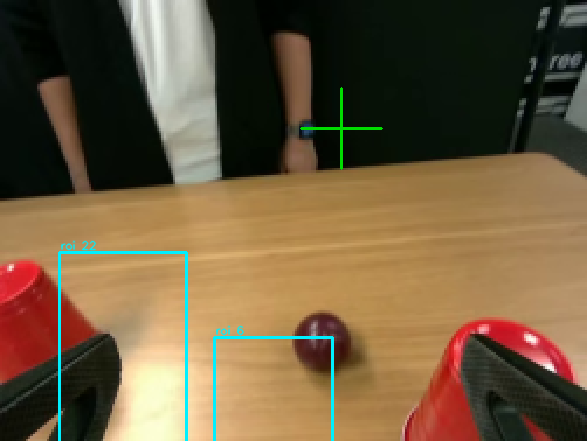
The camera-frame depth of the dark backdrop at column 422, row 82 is 82.8 centimeters.
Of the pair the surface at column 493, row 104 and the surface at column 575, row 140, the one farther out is the surface at column 575, row 140.
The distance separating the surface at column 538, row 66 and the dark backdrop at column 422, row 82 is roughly 36.3 centimeters.
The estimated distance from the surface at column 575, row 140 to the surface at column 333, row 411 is 174.7 centimeters.
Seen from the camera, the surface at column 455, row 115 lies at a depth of 88.1 centimeters.
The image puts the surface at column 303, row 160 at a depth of 73.2 centimeters.
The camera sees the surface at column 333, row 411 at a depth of 29.4 centimeters.
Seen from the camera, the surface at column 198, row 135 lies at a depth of 66.4 centimeters.
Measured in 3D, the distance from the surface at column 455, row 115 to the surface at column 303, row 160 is 43.4 centimeters.
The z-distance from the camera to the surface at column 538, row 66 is 92.2 centimeters.
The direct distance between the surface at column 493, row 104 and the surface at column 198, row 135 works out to 71.9 centimeters.
